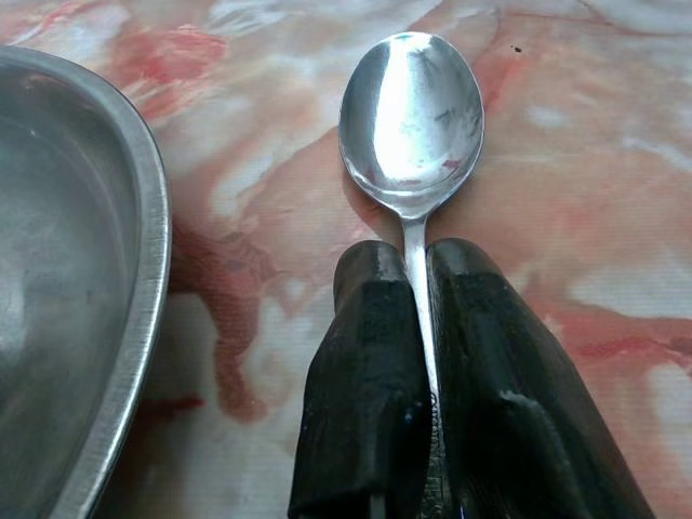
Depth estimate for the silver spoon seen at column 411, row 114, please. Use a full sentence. The silver spoon seen at column 411, row 114 lies at roughly 129 mm from the camera.
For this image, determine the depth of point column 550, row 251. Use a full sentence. The depth of point column 550, row 251 is 112 mm.
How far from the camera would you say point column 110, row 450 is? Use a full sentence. The depth of point column 110, row 450 is 61 mm.
